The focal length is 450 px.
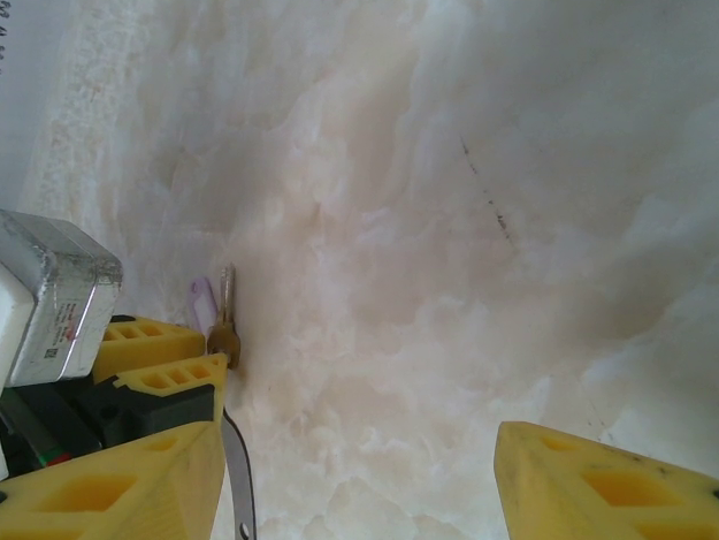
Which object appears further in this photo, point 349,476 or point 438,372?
point 349,476

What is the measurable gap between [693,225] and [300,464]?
16.9cm

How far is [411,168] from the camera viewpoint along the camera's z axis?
0.146 meters

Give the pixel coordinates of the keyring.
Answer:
[224,339]

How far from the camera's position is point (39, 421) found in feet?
0.493

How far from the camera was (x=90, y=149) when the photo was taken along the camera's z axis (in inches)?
15.63

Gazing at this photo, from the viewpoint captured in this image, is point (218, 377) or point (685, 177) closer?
point (685, 177)

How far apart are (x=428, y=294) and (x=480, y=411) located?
0.038m

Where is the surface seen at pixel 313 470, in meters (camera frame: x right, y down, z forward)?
(-0.019, 0.085, 0.190)

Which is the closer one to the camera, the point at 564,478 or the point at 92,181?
the point at 564,478

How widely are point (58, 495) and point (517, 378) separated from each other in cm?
10.5

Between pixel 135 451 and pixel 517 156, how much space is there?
0.111m

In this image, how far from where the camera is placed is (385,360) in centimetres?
15.8

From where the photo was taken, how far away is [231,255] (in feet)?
0.754

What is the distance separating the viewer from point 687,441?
97 millimetres

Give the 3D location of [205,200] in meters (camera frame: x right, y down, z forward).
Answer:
(-0.084, -0.038, 0.247)

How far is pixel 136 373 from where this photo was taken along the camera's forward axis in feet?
0.594

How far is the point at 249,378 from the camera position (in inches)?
8.81
